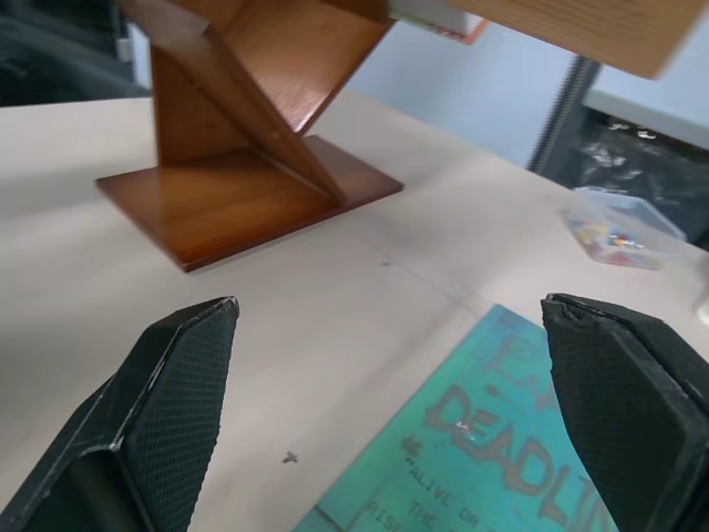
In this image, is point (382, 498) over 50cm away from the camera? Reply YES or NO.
NO

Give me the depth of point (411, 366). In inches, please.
12.3in

